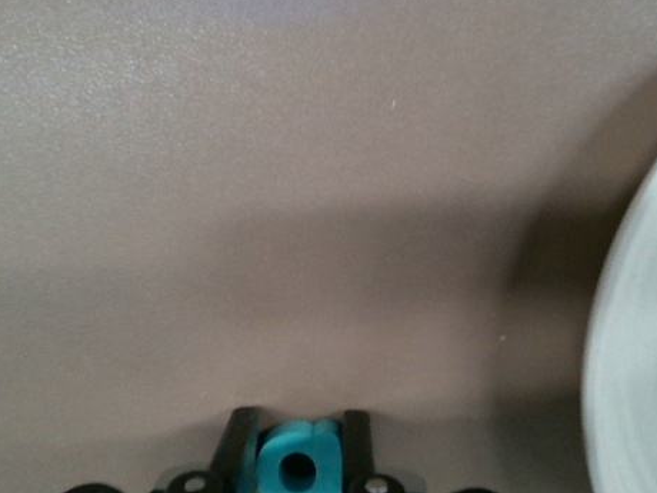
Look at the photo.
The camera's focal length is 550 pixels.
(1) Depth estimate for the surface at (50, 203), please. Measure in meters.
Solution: 0.150 meters
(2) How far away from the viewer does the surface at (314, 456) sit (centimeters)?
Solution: 14.5 centimeters
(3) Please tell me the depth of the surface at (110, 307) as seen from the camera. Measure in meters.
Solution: 0.153 meters
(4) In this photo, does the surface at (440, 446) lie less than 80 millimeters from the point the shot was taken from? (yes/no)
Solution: No
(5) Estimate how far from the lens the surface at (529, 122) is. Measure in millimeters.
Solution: 142 millimeters
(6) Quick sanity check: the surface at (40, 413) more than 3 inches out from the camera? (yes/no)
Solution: Yes
